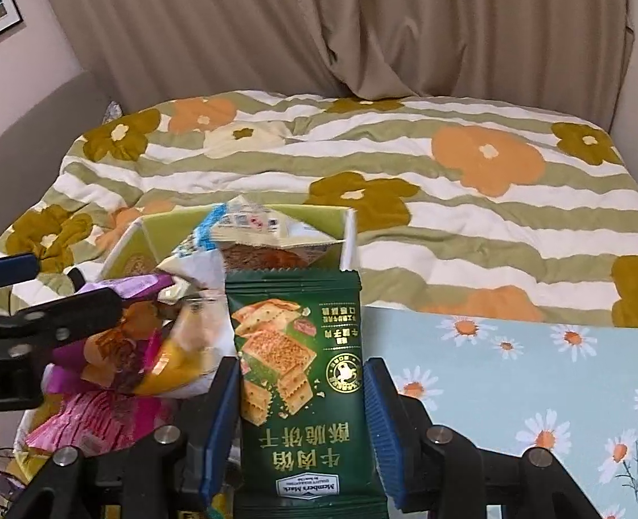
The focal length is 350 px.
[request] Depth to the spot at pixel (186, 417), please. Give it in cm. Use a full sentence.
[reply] The camera is separated from the spot at pixel (186, 417) by 8.2 centimetres.
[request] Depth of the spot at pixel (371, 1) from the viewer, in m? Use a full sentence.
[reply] Along the camera's viewing axis, the spot at pixel (371, 1) is 0.889 metres out.
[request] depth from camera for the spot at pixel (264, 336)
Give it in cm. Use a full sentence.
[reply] The spot at pixel (264, 336) appears at a camera distance of 11.3 centimetres.
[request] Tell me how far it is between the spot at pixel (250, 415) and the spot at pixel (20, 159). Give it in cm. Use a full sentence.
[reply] Measured point to point, the spot at pixel (250, 415) and the spot at pixel (20, 159) are 146.1 centimetres apart.
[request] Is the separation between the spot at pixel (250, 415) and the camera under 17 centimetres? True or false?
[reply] true
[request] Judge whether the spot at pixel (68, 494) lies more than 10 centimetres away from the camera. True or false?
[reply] false
